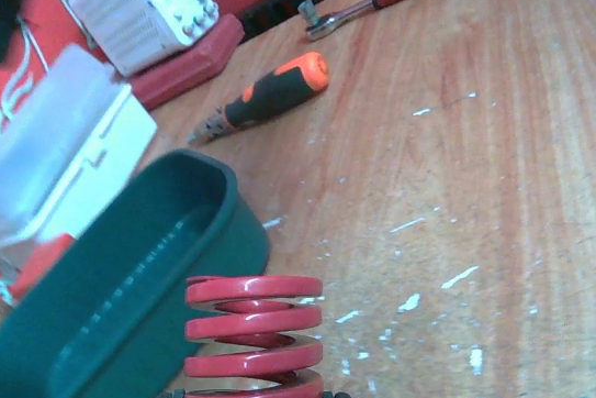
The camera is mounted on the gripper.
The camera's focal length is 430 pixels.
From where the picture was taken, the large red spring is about 0.078 m away.
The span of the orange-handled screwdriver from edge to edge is 0.037 m.
